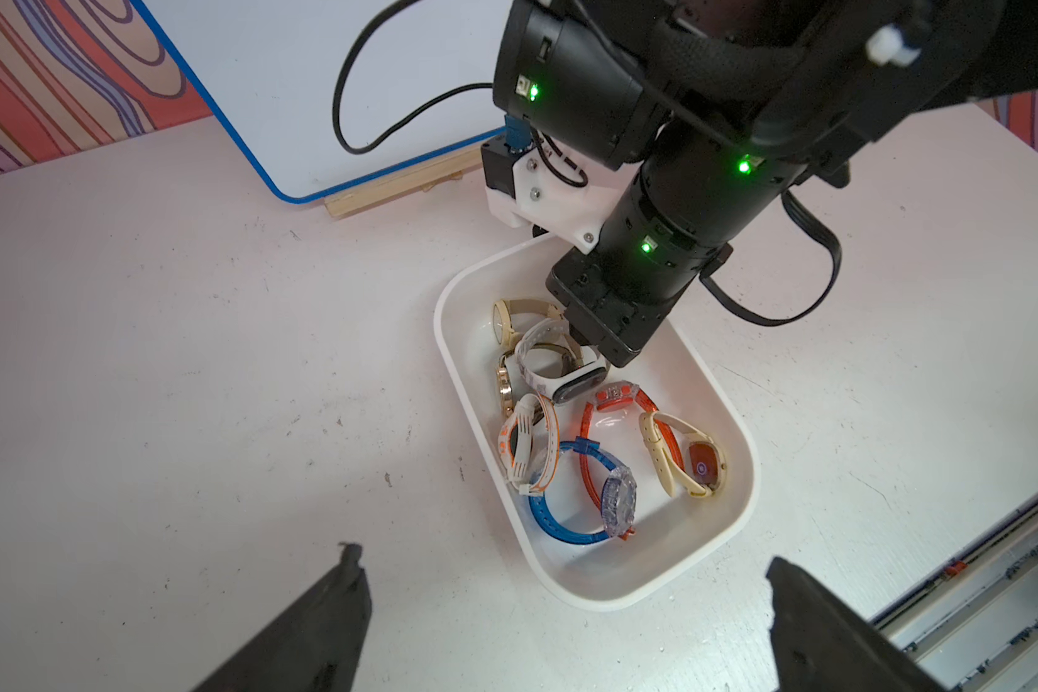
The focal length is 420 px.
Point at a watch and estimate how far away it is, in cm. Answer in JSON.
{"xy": [557, 389], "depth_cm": 31.7}
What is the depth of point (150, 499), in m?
0.315
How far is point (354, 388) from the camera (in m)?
0.355
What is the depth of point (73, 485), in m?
0.319
